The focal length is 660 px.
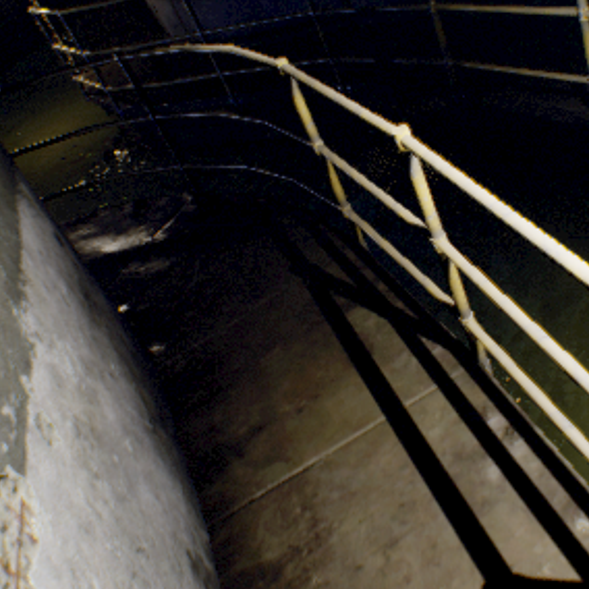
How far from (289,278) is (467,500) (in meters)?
1.89

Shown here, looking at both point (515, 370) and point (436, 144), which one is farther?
point (436, 144)

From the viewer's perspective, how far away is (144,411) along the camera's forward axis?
3100 millimetres

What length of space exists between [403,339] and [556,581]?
136 centimetres

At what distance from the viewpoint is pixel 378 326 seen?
3.49m

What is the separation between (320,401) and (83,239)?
3178 millimetres

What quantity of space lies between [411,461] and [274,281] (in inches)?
65.4

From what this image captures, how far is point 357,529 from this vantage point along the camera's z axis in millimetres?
2718

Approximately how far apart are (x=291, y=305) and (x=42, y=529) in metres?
2.35

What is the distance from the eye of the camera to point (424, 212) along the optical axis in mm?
2515

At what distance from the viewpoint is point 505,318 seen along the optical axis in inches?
177

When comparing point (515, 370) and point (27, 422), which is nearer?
point (27, 422)

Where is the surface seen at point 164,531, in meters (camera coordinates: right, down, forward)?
(-0.43, 0.81, 2.51)

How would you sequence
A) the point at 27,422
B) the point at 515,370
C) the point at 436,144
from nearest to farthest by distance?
the point at 27,422
the point at 515,370
the point at 436,144

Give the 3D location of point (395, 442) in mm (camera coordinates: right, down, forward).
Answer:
(453, 623, 2929)

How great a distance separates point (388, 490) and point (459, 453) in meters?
0.32

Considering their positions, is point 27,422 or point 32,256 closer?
point 27,422

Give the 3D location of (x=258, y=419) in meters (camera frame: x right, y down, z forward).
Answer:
(-0.15, 0.59, 3.37)

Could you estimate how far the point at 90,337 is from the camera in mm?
2897

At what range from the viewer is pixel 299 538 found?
281 cm

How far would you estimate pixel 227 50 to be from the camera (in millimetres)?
3938

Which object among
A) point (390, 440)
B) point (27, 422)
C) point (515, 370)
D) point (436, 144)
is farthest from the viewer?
point (436, 144)

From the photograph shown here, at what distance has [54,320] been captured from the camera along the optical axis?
2.51m
